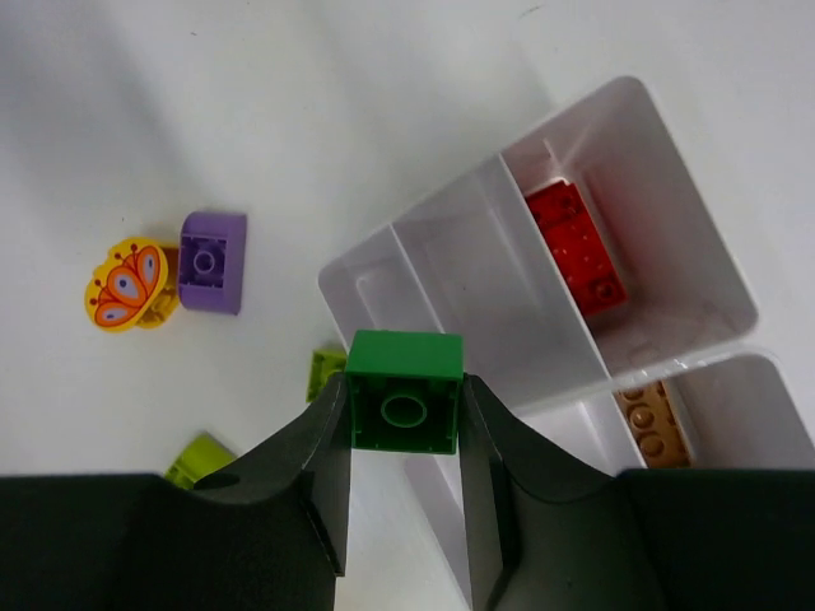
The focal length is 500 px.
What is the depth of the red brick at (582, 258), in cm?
24.8
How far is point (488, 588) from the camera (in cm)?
9.6
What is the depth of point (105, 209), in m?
0.326
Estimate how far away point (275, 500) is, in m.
0.060
